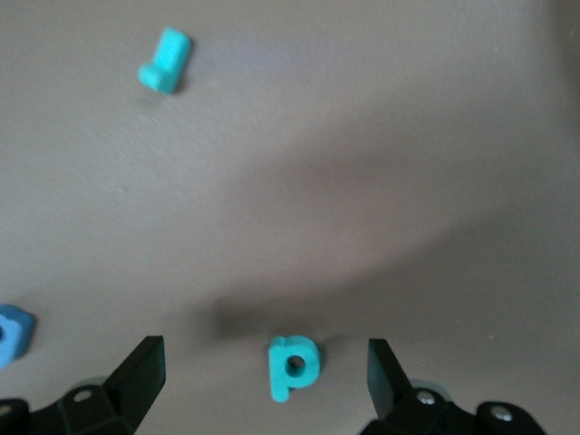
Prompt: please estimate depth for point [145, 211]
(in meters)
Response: About 0.167m

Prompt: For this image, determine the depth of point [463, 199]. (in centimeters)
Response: About 15.7cm

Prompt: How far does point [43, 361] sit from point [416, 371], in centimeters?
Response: About 19.7cm

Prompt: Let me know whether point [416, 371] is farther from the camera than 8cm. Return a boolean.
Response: True

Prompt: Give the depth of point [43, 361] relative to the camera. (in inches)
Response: About 7.4in

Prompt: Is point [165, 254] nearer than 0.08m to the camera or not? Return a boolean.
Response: False

